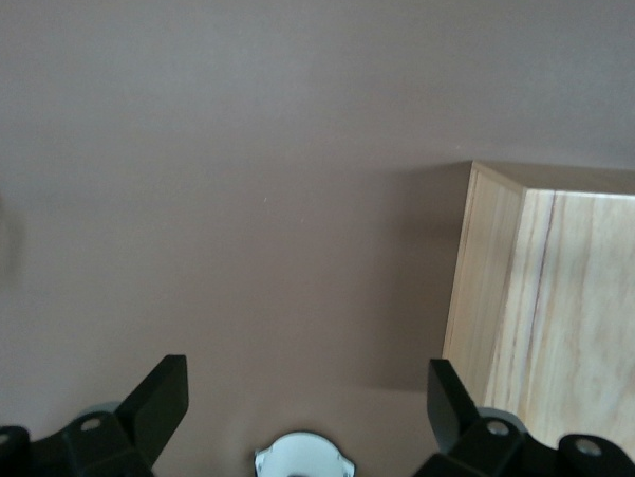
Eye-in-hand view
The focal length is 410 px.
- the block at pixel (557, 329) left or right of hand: right
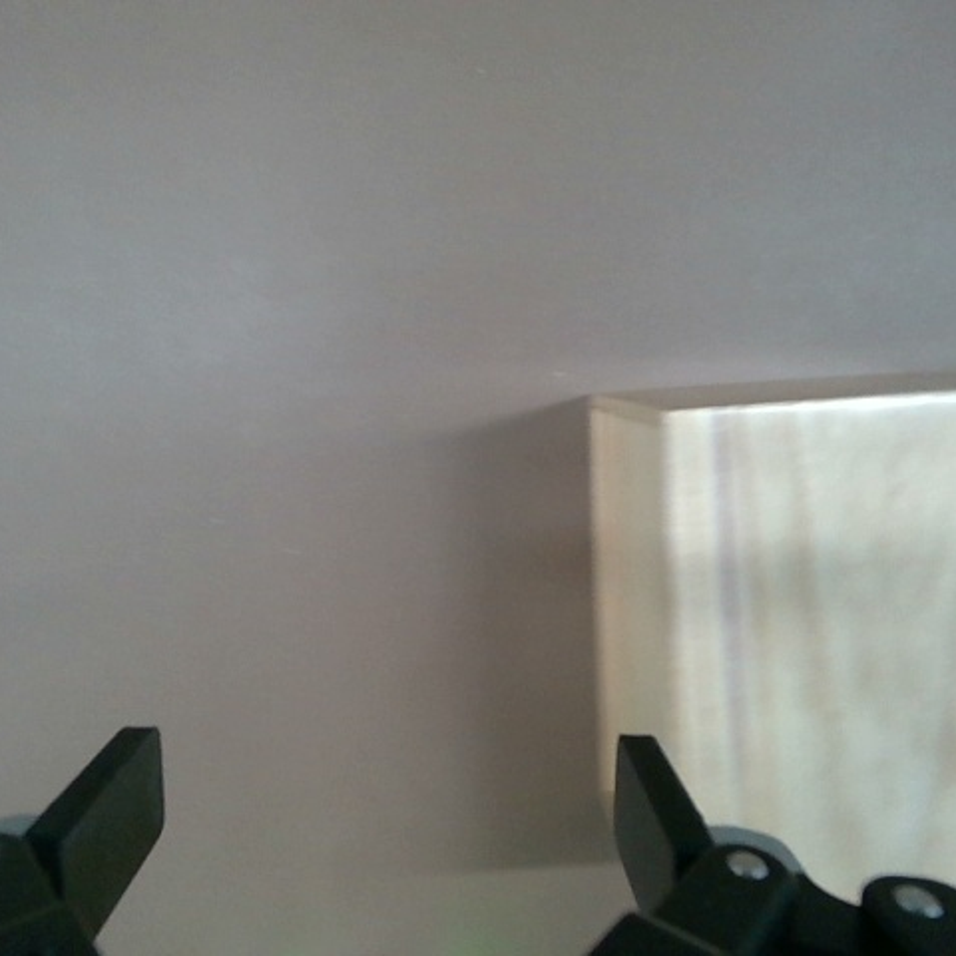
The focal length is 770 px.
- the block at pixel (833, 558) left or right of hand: right
